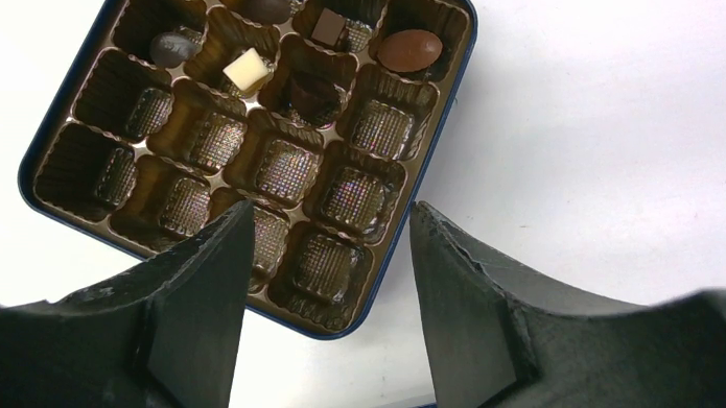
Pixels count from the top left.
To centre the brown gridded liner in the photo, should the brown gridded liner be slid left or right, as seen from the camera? right
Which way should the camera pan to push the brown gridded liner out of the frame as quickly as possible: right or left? right
